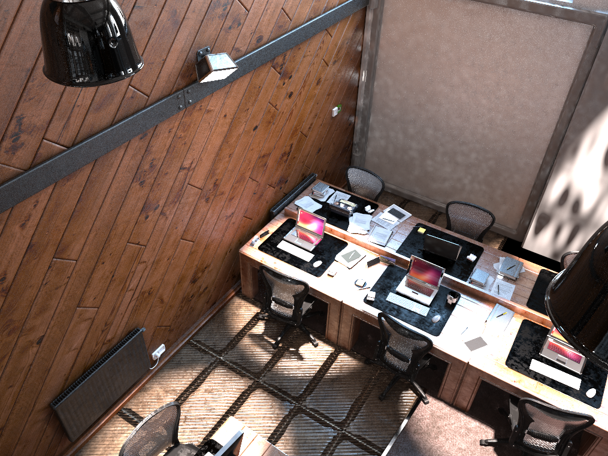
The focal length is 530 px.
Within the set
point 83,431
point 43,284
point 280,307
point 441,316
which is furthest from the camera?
point 280,307

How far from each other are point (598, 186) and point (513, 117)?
4.23ft

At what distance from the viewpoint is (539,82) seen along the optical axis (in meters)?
6.23

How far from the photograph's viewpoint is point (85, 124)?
3767 millimetres

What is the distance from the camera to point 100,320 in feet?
15.4

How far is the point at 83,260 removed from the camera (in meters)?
4.24

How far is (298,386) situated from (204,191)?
2.27 meters

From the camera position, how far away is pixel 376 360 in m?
5.38

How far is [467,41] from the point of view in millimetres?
6432

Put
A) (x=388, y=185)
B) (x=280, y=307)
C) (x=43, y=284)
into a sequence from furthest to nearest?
(x=388, y=185) > (x=280, y=307) > (x=43, y=284)

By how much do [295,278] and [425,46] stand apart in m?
3.55

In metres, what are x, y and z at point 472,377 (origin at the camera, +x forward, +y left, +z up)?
(5.10, -1.62, -1.43)

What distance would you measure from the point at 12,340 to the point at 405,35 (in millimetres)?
5583

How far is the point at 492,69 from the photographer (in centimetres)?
644

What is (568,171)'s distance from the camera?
6.28 metres

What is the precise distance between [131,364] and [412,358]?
107 inches

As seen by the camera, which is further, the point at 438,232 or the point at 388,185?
the point at 388,185

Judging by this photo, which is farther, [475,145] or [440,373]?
[475,145]

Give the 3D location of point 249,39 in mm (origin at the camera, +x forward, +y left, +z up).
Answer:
(4995, 513, 1769)

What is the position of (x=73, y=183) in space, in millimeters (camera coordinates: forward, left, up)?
(3870, 1676, 327)

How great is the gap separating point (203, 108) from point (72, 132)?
1378 millimetres

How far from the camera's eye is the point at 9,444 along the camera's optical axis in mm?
4304

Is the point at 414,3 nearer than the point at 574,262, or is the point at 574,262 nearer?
the point at 574,262
